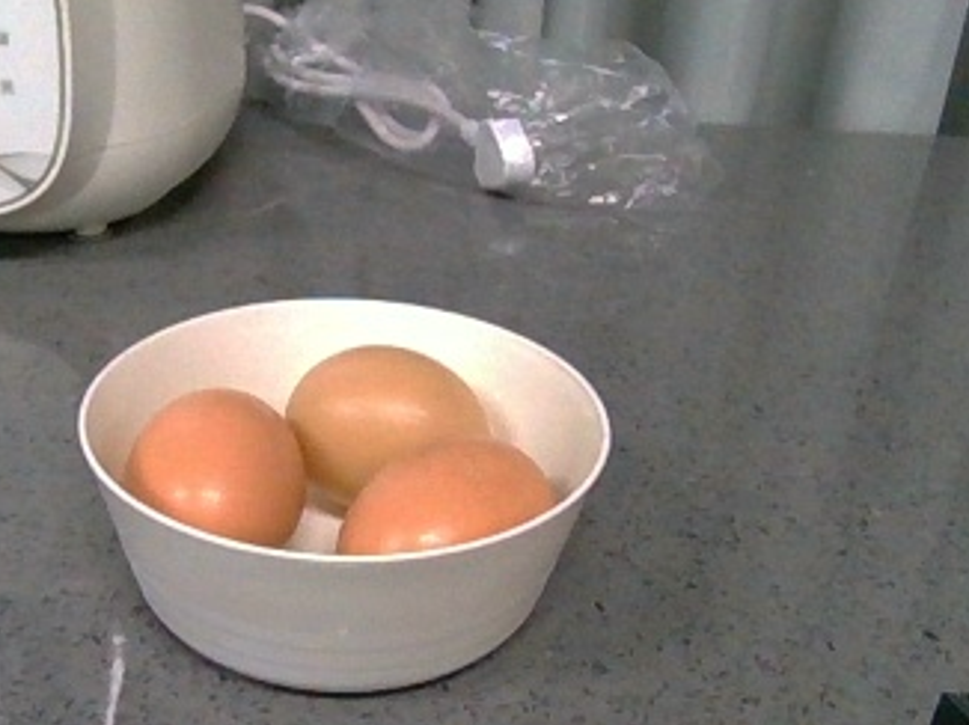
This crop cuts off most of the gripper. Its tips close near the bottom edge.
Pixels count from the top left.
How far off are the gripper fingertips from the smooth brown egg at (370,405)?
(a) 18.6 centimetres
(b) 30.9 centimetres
(a)
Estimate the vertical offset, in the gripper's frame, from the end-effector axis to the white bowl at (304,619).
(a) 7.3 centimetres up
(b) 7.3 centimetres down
(b)
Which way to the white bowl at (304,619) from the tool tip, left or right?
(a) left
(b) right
(a)
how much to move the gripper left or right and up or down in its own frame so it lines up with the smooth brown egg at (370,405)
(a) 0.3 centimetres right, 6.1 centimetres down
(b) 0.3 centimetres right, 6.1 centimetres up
(a)
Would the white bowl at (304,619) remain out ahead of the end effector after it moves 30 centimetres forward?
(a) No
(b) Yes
(a)
